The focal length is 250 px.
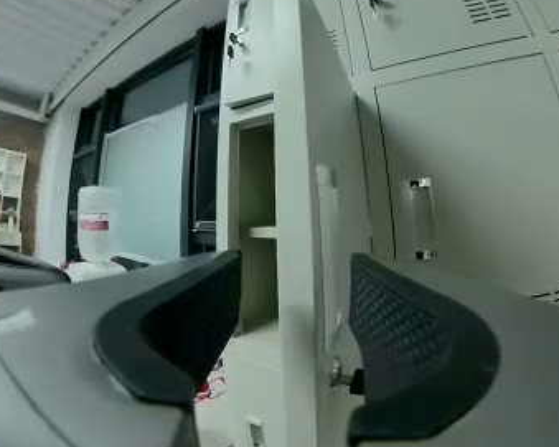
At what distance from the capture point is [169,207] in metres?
1.821

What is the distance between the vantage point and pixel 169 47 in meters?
1.726

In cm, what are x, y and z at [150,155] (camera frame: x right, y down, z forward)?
(-110.8, -52.1, 195.6)

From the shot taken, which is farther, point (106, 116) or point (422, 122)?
point (106, 116)

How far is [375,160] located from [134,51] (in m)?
2.535

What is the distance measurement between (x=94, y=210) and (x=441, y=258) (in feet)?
5.415

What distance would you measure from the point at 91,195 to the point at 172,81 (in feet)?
4.078

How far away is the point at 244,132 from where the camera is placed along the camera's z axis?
498 millimetres

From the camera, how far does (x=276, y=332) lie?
0.518 m

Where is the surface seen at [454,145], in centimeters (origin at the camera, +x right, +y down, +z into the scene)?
(22.9, -8.7, 27.1)

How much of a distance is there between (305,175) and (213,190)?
1605 mm

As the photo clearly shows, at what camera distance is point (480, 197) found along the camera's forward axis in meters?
0.263

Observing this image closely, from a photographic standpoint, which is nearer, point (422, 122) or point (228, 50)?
point (422, 122)

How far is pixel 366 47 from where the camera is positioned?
0.312 m

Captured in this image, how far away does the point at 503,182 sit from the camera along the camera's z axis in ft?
0.805

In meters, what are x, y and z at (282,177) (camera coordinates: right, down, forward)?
(0.002, -0.024, 0.128)

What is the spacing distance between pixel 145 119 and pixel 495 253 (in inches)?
98.96

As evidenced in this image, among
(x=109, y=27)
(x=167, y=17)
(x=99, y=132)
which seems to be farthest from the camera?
(x=99, y=132)

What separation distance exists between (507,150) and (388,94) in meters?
0.181

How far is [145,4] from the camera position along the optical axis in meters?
1.387

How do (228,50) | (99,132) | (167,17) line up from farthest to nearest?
(99,132)
(167,17)
(228,50)

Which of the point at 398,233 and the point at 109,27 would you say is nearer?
the point at 398,233

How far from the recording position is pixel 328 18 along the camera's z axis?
333 mm
